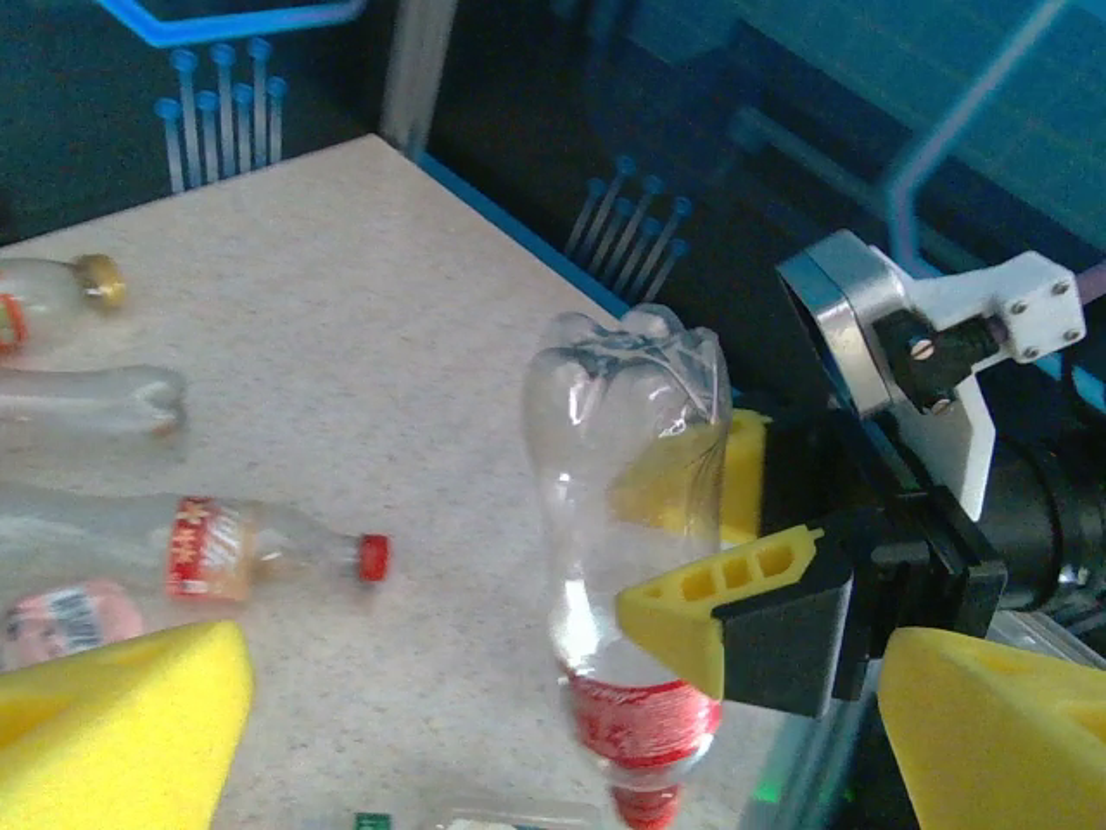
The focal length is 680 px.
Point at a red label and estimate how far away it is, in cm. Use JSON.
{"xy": [643, 727], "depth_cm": 23.5}
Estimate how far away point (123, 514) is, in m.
0.384
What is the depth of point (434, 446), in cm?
55.3
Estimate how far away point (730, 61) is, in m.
0.576
